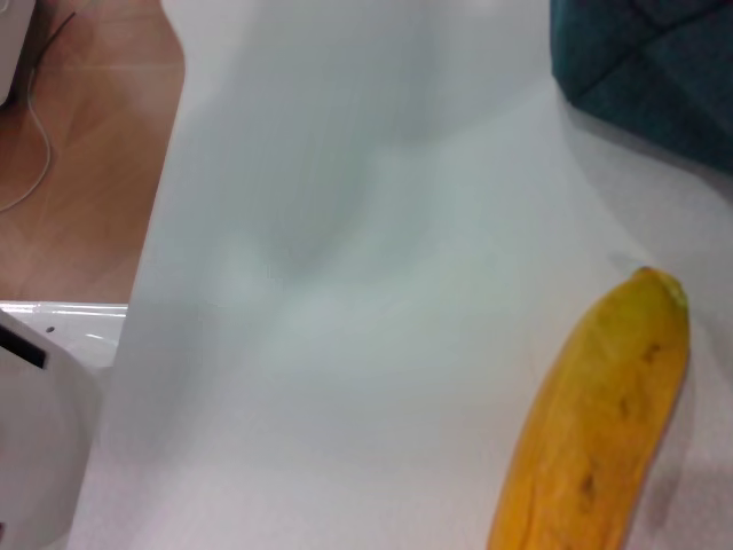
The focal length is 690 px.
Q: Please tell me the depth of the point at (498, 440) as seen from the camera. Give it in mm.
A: 233 millimetres.
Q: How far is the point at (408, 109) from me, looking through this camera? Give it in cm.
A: 28 centimetres.
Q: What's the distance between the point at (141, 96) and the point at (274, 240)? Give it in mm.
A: 1286 millimetres.
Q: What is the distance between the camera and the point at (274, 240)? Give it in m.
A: 0.28 metres.
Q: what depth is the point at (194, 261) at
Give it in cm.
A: 28 centimetres.
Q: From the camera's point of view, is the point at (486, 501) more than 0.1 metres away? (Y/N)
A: Y.
